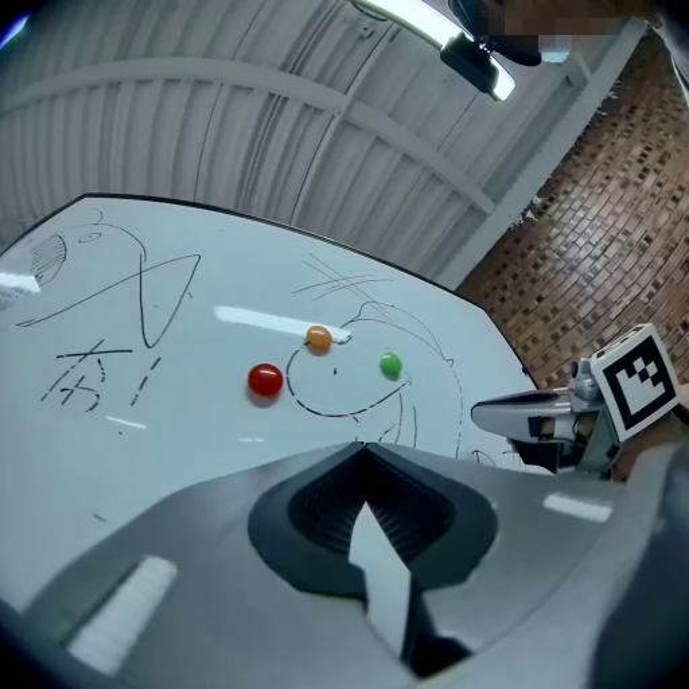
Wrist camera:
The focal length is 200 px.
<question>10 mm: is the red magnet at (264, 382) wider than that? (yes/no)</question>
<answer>Yes</answer>
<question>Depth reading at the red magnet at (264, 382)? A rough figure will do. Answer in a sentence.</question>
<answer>Looking through the camera, the red magnet at (264, 382) is about 153 mm away.</answer>
